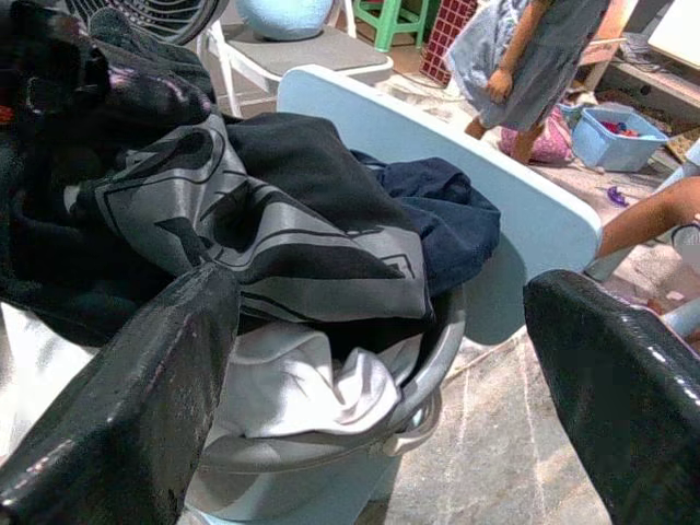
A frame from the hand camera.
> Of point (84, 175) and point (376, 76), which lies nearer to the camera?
point (84, 175)
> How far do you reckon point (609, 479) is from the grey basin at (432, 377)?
23 centimetres
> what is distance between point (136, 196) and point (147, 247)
3 centimetres
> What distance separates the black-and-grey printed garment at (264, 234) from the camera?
23 centimetres
